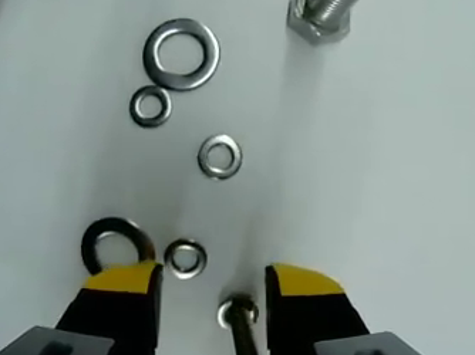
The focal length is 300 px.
Prompt: If the aim is to nudge the small washer at <216, 172> so it ends up further from the large bolt at <322, 4>, should the gripper contact the small washer at <216, 172> on its right or left side from the camera's perspective?
Response: right

Prompt: For a loop over y counting down from height-1 in top-left-origin pixel coordinates, which is reached first, the large bolt at <322, 4> or the small washer at <216, 172>?
Response: the small washer

Prompt: To move the large bolt at <322, 4> closer to the middle of the picture, which way would it have to go, left or right?
Response: left

